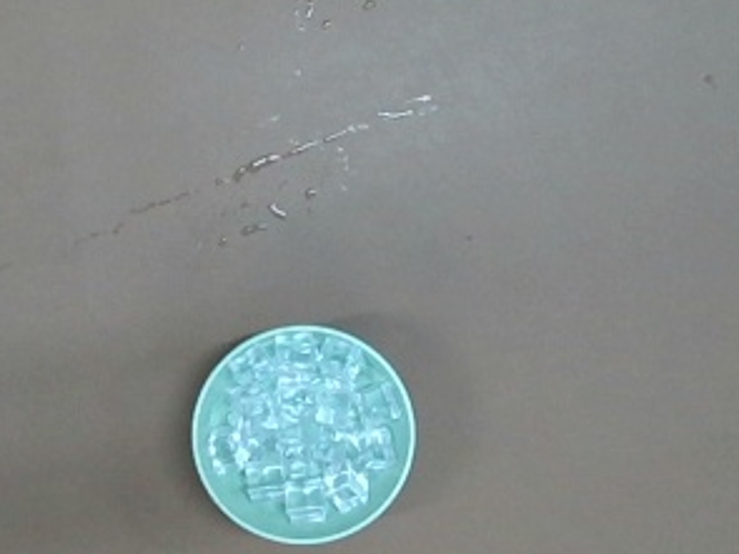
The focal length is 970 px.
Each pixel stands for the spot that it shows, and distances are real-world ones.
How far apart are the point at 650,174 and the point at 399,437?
0.234m

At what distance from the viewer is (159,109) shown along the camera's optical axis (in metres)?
0.609

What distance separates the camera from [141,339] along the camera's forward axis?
62.1cm

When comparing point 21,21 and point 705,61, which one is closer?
point 21,21

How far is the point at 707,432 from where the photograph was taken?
0.663 m

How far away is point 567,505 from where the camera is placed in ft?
2.160

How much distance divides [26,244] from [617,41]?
1.311 ft

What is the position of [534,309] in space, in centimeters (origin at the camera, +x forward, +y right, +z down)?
(64.4, 10.6, 2.1)

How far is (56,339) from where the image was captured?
2.020 feet

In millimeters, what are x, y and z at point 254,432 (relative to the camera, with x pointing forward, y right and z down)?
(599, -72, 96)

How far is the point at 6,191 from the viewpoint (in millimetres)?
604

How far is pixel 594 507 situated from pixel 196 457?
0.270 m

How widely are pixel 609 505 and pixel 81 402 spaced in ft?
1.170

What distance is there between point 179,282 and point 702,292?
340 millimetres

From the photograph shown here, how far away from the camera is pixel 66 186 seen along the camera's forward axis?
0.607 m

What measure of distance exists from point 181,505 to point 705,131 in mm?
418

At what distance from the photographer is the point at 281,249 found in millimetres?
624

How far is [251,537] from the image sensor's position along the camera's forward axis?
640 mm

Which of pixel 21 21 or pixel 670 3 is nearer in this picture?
pixel 21 21

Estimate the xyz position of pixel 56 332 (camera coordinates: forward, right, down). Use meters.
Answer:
(0.615, -0.204, 0.036)
